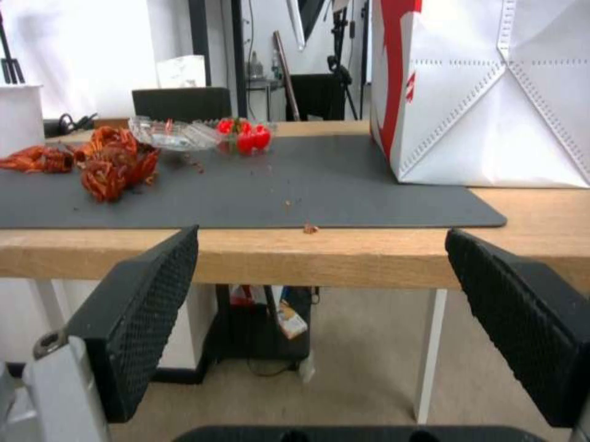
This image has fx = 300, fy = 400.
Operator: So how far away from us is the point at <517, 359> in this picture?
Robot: around 3.3 inches
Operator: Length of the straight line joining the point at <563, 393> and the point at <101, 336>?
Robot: around 4.2 inches
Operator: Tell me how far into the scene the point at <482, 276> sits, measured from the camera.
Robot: around 3.9 inches
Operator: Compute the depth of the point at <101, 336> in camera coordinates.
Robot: around 2.6 inches
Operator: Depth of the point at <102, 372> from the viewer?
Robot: around 2.7 inches
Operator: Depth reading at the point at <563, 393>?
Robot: around 2.7 inches
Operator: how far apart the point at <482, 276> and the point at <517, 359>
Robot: around 0.8 inches
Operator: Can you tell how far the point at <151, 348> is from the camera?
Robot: around 3.3 inches
